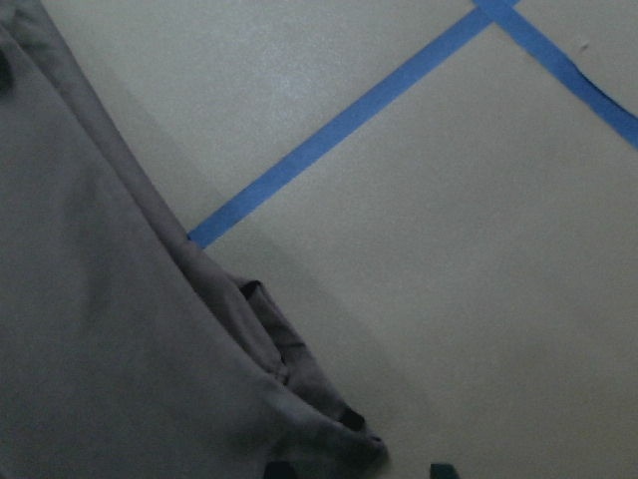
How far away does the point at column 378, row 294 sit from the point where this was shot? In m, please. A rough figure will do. 0.17 metres
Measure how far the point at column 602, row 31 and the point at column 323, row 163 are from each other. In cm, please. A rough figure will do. 12 centimetres
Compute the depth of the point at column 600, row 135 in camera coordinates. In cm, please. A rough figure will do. 17 centimetres
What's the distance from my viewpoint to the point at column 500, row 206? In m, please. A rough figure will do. 0.17 metres
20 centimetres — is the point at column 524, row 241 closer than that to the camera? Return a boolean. true
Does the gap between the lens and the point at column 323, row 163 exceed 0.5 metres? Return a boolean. false
